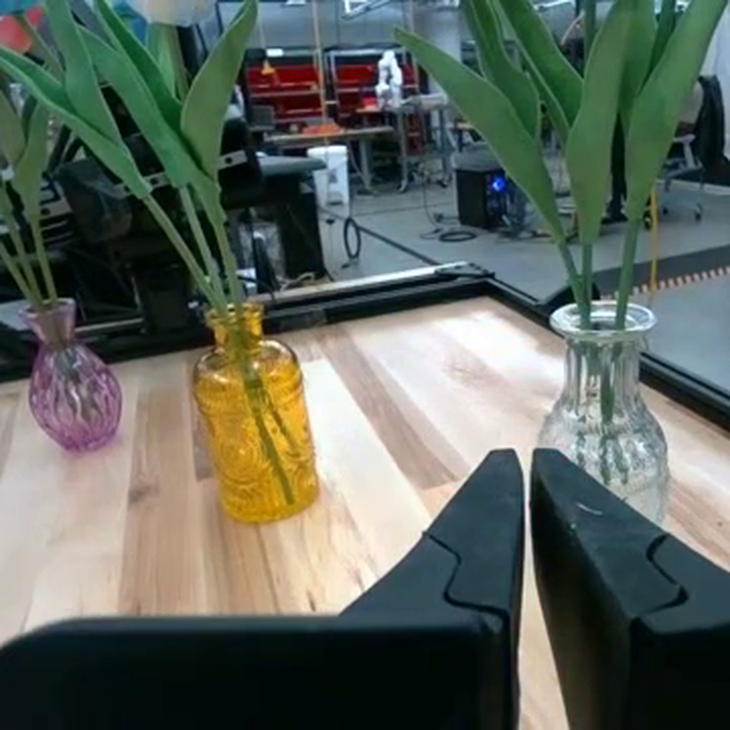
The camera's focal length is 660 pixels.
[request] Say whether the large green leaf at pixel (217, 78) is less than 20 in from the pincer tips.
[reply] Yes.
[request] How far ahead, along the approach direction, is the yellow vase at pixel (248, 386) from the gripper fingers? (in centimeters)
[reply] 24.8
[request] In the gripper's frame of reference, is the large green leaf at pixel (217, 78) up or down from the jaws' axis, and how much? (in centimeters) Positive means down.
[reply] -7.5
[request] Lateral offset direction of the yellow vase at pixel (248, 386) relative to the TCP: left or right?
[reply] left
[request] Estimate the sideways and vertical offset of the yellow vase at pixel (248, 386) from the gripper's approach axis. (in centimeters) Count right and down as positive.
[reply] [-13.2, 8.4]
